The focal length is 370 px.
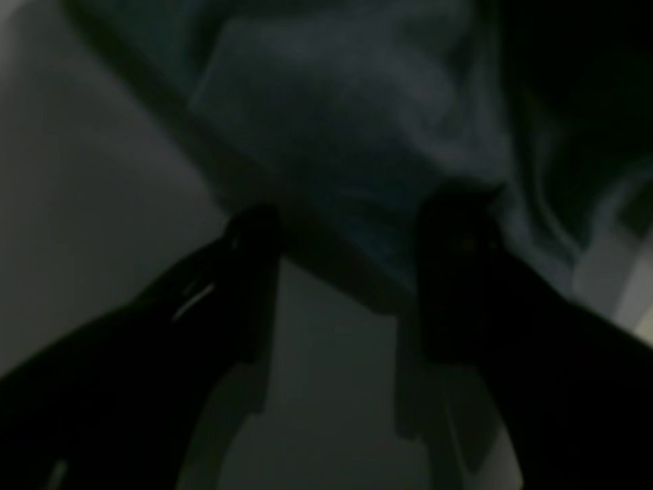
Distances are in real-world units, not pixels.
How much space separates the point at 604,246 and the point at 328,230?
117 mm

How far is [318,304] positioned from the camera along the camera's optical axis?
12.0 centimetres

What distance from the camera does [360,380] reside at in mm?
121

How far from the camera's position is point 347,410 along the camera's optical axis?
119 millimetres

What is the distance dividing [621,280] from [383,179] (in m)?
0.118

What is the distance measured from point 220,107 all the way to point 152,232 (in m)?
0.042

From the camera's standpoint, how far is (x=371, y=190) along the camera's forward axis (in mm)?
117

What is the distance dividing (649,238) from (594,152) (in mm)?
53

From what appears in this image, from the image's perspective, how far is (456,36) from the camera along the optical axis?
127mm

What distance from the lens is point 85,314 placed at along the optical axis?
0.106 meters

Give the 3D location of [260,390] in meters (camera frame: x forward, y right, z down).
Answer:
(0.114, -0.020, 0.044)

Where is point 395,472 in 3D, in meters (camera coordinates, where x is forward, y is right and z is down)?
(0.121, 0.023, 0.076)

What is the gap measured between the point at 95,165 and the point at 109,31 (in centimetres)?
4.0

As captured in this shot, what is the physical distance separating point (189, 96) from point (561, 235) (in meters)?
0.139

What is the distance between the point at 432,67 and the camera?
0.406ft

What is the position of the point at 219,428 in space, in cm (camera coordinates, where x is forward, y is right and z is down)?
(11.1, -3.1, 5.4)

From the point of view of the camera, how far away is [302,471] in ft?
0.377

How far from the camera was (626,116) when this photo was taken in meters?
0.138
